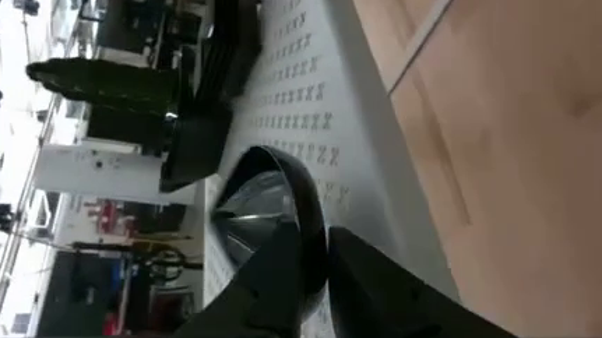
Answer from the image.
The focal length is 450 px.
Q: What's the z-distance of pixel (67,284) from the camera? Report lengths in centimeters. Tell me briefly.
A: 315.4cm.
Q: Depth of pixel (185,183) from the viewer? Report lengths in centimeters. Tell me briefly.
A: Roughly 34.1cm.
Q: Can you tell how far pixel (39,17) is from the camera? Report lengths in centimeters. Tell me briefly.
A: Looks like 380.8cm.
